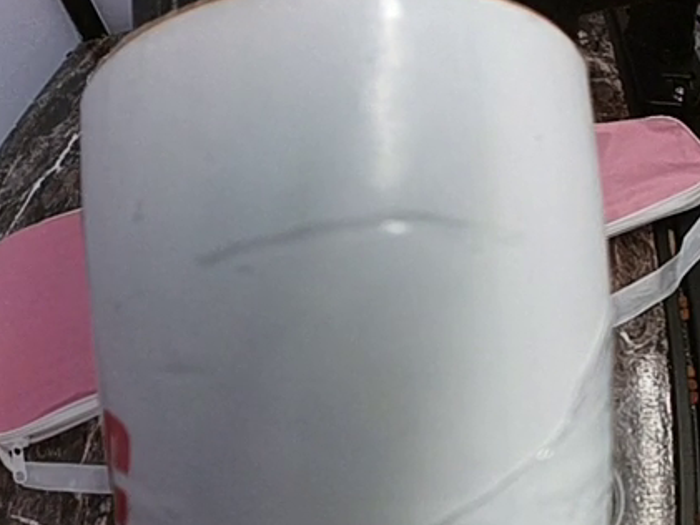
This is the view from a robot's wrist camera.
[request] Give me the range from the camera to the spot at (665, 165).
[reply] 35.0 cm
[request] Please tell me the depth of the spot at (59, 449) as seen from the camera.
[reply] 34.3 cm
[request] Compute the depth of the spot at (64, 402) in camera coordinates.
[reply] 34.1 cm
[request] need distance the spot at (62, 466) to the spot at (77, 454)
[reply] 1.3 cm
